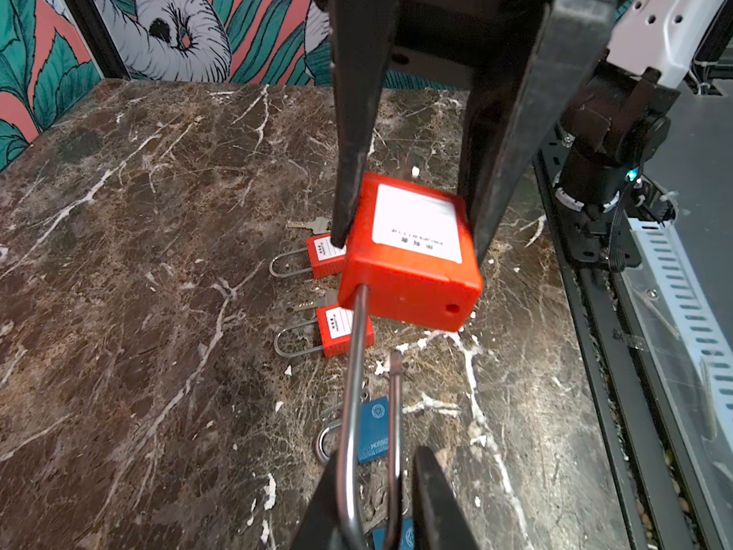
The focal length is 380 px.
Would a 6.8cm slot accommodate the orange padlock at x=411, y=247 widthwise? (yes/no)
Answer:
Yes
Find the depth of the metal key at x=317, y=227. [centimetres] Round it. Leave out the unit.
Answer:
43
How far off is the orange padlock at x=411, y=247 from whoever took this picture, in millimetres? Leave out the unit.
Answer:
110
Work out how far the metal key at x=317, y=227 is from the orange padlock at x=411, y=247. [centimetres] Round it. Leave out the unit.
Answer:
34
